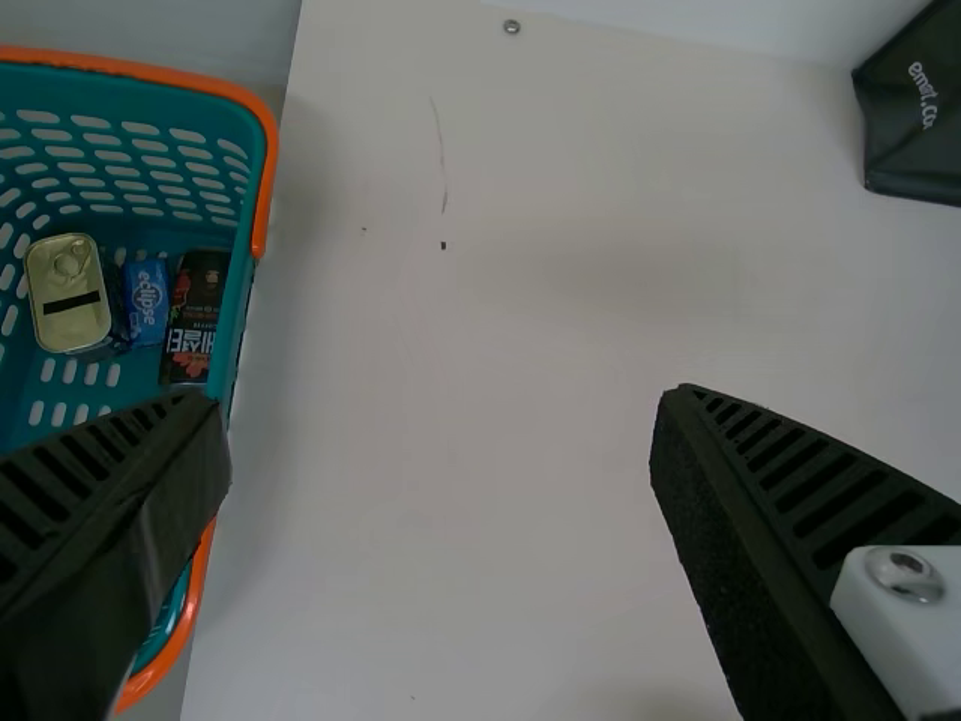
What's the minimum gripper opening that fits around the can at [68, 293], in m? 0.056 meters.
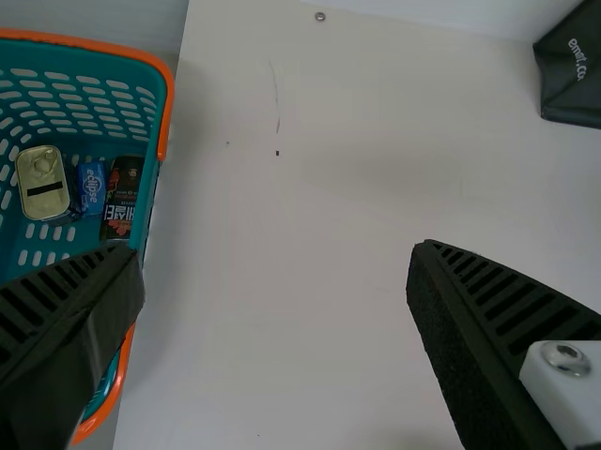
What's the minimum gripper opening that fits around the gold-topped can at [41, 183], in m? 0.057 meters.
